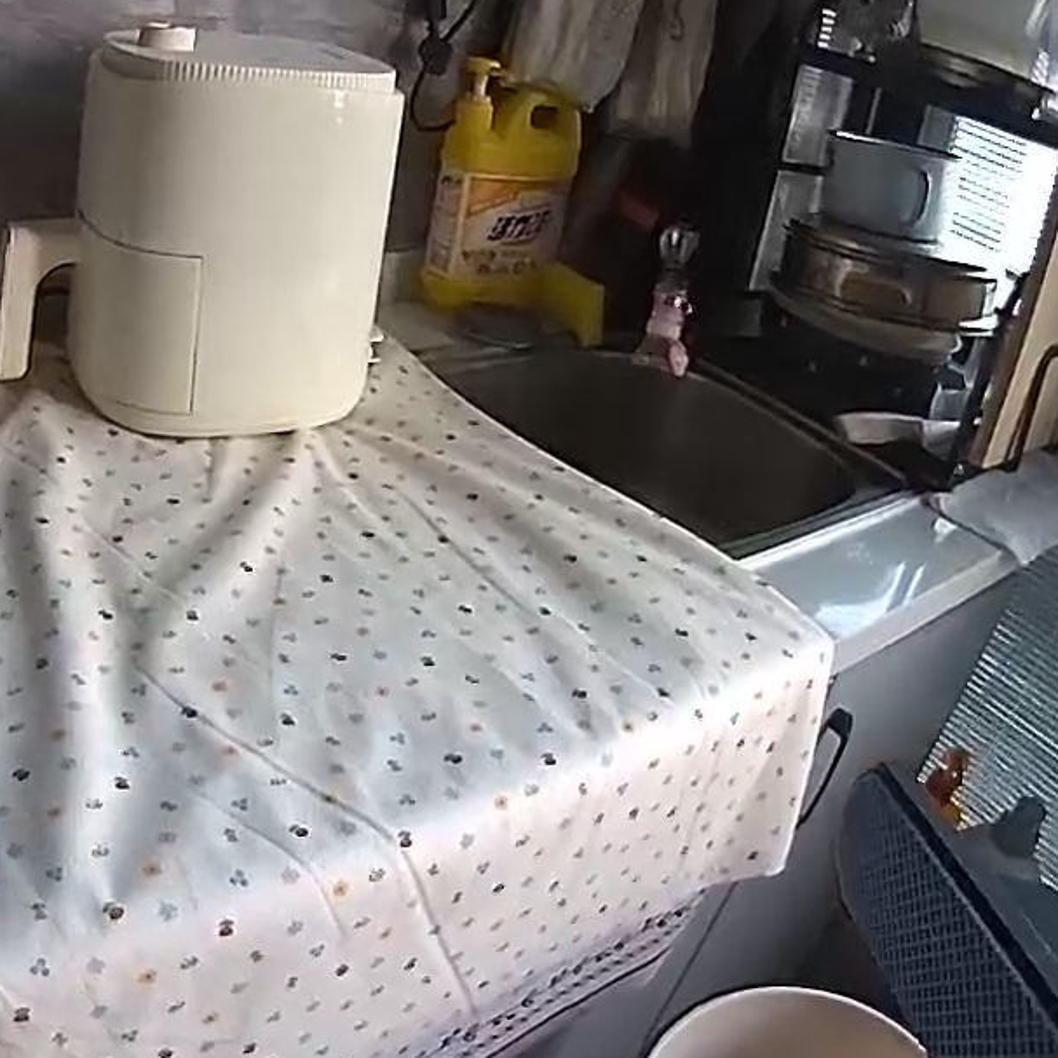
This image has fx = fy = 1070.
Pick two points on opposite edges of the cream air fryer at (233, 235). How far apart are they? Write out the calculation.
Real span ≈ 21.6 cm
Opposite edges: (71, 212), (382, 257)
Apparent span = √((382 - 71)² + (257 - 212)²) = 314 px
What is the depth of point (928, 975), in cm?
9.1
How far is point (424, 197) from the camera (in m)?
1.025
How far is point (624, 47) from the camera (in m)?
0.973
